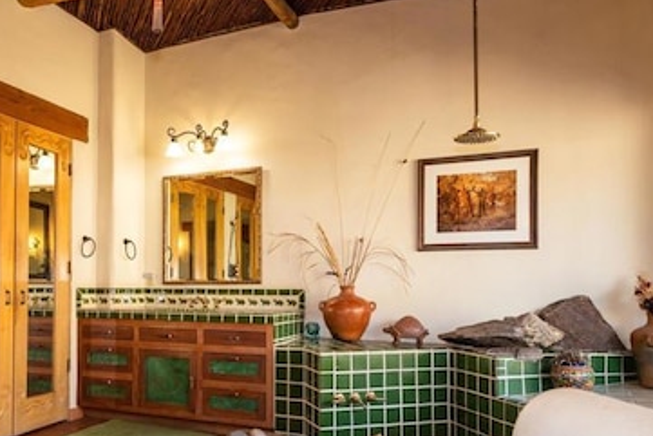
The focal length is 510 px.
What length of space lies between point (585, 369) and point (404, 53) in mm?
2675

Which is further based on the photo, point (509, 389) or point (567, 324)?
point (567, 324)

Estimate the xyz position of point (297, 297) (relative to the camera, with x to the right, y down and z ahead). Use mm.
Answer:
(-257, 673, 4158)

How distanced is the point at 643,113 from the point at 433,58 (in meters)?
1.45

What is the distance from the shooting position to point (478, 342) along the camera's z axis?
10.9ft

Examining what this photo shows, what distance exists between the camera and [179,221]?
4616 millimetres

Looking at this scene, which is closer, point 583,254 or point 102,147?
point 583,254

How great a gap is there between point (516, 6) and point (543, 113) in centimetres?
83

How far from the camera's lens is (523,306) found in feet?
12.3

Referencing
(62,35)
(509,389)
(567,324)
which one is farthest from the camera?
(62,35)

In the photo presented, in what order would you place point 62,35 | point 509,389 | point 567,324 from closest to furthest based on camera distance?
point 509,389 < point 567,324 < point 62,35

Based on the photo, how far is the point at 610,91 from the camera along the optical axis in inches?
153

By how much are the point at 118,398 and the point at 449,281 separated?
2.76 meters

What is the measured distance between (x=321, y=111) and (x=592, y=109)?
194 cm

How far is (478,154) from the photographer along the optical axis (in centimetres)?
400

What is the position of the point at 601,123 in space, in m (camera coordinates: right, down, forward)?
(1.84, -0.60, 3.85)

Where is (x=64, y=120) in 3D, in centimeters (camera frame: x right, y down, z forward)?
(-216, -79, 403)

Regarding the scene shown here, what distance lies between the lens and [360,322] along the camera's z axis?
371 cm

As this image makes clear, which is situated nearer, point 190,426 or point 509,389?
point 509,389

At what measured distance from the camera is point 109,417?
150 inches

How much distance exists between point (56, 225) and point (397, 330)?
9.08 ft

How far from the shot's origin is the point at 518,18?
4.12 meters

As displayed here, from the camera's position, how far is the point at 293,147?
14.5 ft
